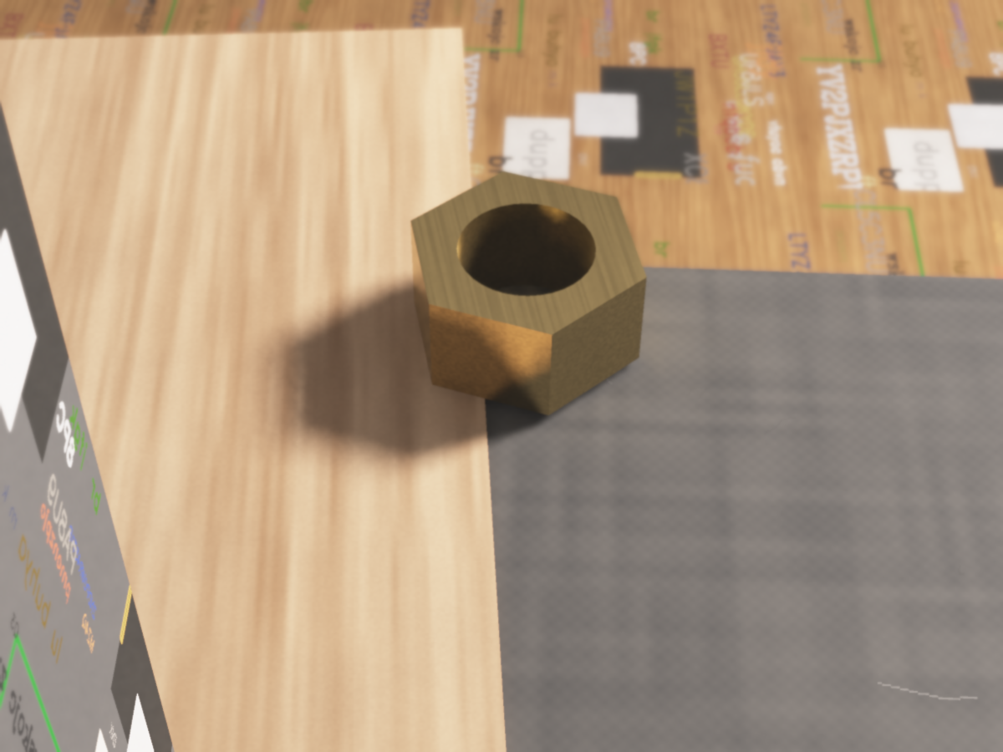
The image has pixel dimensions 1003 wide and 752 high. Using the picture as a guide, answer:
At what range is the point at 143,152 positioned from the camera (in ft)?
1.112

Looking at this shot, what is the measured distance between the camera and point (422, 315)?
293 mm

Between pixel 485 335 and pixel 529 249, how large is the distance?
0.032m

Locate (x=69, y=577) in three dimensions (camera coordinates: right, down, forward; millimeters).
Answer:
(-44, 21, 167)

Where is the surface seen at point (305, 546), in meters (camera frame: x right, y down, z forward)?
(-0.032, 0.028, 0.267)

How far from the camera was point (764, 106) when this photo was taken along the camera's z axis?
1.365 metres

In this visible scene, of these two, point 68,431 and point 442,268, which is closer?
point 68,431

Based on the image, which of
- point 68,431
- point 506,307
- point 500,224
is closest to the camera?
point 68,431

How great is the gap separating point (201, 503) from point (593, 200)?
0.089 meters

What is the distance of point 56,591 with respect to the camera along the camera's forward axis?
16.1 centimetres

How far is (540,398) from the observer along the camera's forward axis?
0.285 meters

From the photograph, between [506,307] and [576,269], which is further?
[576,269]

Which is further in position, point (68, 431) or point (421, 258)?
point (421, 258)

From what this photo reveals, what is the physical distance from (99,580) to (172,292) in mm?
137

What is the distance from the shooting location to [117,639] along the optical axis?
0.617 ft

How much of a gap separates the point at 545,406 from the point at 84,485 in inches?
4.91

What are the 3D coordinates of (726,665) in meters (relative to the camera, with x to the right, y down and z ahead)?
(0.035, 0.045, 0.253)

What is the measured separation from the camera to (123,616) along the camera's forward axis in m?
0.191

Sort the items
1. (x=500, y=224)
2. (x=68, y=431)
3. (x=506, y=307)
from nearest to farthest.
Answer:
(x=68, y=431), (x=506, y=307), (x=500, y=224)

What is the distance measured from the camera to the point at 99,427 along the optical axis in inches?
11.23

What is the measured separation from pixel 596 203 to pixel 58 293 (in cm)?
10.4

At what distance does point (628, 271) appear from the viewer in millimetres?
284

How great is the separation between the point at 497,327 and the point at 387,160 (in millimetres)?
75
